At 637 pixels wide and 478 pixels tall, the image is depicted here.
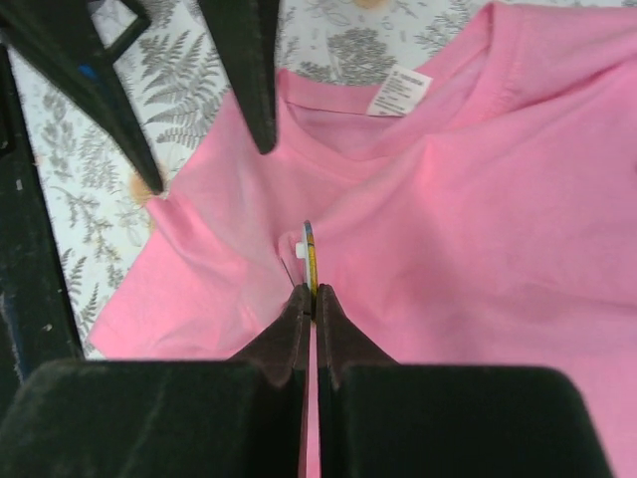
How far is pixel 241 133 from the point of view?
12.17 inches

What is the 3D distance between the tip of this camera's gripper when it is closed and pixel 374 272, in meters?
0.13

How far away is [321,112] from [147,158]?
182mm

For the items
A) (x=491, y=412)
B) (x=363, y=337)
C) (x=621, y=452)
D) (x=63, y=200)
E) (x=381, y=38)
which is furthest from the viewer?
(x=63, y=200)

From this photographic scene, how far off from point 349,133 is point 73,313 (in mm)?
292

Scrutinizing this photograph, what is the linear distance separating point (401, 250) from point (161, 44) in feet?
0.93

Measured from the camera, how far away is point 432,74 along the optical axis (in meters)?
0.27

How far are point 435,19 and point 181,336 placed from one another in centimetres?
30.6

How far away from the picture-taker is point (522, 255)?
0.25 meters

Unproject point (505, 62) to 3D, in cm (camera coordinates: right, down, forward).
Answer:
(11.6, -11.3, 24.1)

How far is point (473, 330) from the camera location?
24.6cm

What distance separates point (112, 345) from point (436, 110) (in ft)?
1.04

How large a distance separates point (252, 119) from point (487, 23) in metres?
0.19

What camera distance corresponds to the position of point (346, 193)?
0.904 ft

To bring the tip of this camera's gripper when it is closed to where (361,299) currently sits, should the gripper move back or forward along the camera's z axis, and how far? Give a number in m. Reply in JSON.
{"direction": "forward", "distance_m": 0.120}

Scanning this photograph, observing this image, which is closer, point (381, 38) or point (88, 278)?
point (381, 38)

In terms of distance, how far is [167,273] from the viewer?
0.32 metres

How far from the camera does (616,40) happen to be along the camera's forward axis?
223 mm

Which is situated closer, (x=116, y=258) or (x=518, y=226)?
(x=518, y=226)

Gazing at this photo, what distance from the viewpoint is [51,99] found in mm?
385

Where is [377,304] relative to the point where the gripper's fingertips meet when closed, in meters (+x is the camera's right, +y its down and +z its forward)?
(0.041, 0.022, 0.116)

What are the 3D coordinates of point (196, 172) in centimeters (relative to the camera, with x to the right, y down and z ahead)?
(-10.0, -5.8, 32.1)

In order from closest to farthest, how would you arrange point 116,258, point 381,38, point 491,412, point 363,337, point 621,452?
point 491,412, point 363,337, point 621,452, point 381,38, point 116,258

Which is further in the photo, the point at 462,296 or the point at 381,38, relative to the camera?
the point at 381,38

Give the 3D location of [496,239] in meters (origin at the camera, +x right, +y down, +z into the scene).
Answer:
(0.114, -0.003, 0.251)

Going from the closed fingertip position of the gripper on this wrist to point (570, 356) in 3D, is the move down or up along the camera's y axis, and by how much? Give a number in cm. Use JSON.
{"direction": "down", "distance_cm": 4.8}

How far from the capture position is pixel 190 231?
0.31 metres
